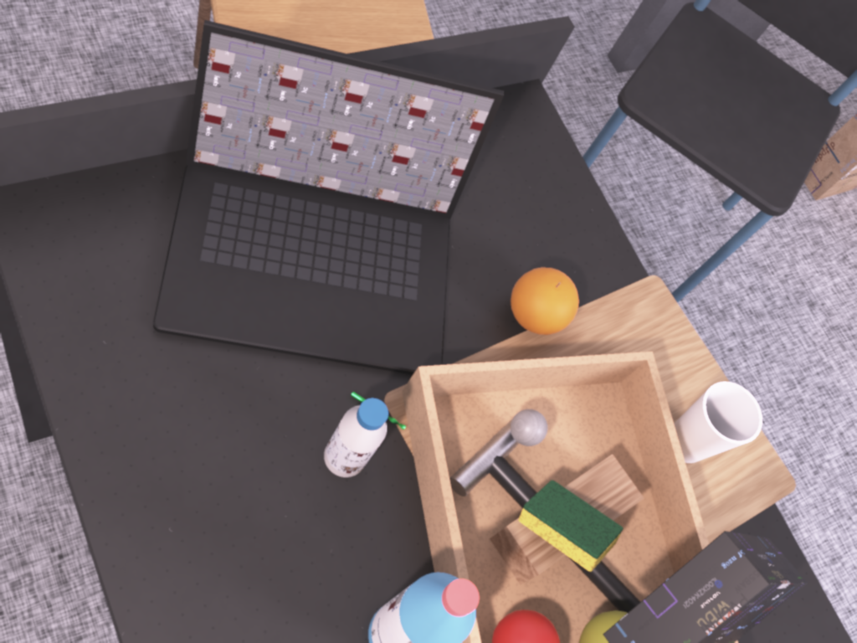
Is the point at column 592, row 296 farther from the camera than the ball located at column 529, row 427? Yes
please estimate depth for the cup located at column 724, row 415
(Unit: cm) 119.6 cm
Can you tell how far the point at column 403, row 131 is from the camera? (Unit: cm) 115.1 cm
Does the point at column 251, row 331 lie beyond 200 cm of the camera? No
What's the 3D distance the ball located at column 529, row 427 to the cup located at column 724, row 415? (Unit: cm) 26.7 cm
